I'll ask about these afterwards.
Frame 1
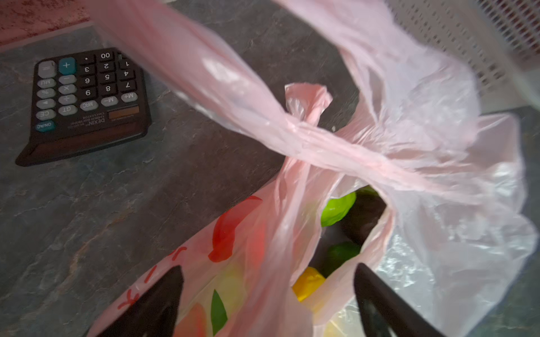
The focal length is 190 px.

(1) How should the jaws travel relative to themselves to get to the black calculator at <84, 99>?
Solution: left: 21.1 cm, up: 5.5 cm, forward: 17.2 cm
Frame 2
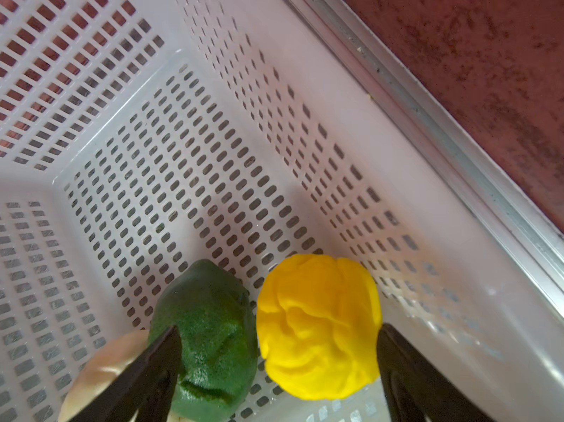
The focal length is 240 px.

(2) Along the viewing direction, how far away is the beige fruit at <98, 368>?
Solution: 14.4 cm
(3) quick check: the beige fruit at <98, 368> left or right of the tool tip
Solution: left
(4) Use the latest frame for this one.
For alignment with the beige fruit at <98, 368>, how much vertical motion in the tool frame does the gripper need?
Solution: down: 6.0 cm
